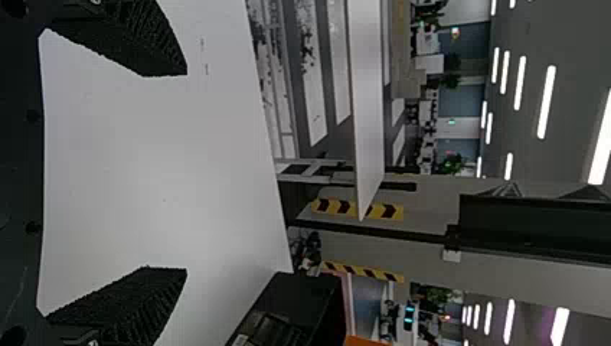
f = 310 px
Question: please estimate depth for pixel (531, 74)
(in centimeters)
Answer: about 619.1 centimeters

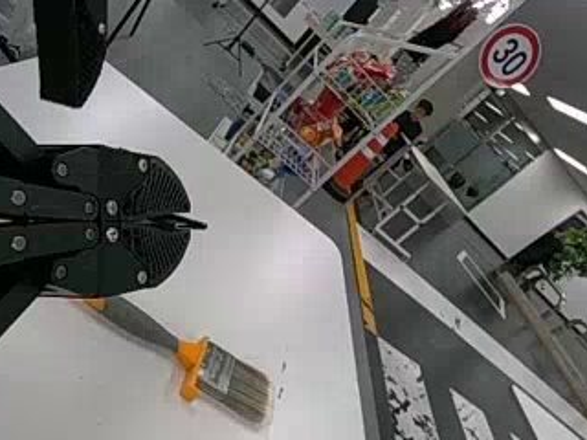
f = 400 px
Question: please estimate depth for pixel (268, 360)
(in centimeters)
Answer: about 47.4 centimeters

